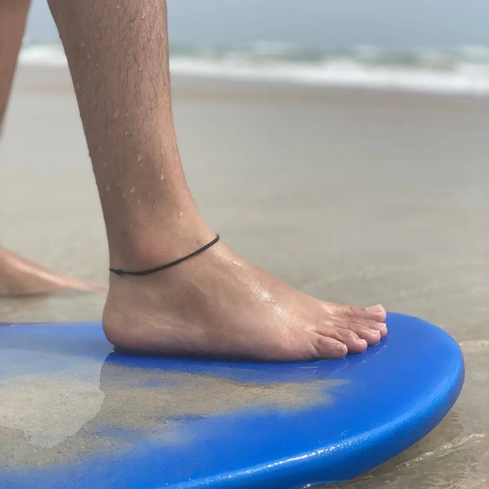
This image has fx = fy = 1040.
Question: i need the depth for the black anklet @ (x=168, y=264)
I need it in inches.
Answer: 36.8

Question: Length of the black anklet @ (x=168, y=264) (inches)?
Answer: 3.9

